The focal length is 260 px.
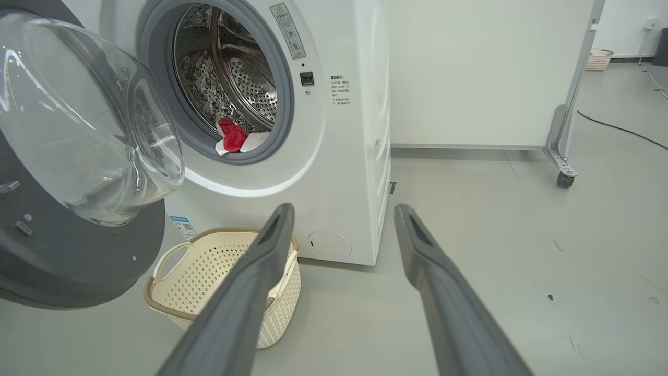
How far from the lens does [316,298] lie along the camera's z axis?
2.017ft

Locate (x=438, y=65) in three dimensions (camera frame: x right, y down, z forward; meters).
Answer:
(0.349, -0.467, 0.854)

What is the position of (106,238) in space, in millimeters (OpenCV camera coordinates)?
(-294, 42, 329)

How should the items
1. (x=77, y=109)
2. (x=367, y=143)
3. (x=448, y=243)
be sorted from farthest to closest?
(x=448, y=243)
(x=367, y=143)
(x=77, y=109)

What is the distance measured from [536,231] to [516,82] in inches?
19.15

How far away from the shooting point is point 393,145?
1.074 meters

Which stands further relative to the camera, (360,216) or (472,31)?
(472,31)

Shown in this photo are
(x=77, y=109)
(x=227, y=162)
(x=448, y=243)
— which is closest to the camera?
(x=77, y=109)

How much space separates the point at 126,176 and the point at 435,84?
0.920 m

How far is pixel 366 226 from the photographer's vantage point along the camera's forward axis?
0.566 metres

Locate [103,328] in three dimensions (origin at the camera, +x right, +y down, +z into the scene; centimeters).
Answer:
(-56.0, 30.0, 60.9)

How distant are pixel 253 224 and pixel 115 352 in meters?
0.410

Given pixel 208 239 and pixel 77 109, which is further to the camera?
pixel 208 239

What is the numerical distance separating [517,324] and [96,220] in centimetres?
72.5

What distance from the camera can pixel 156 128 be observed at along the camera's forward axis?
1.212ft

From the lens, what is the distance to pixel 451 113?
3.066ft

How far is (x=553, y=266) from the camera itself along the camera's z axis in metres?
0.602

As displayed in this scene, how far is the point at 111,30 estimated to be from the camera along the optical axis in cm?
46.1

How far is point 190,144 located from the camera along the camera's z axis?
57.2cm

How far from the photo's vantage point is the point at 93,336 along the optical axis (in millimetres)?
593

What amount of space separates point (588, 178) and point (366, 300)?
2.957 ft

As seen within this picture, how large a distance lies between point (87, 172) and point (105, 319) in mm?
546

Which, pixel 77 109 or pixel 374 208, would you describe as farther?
pixel 374 208
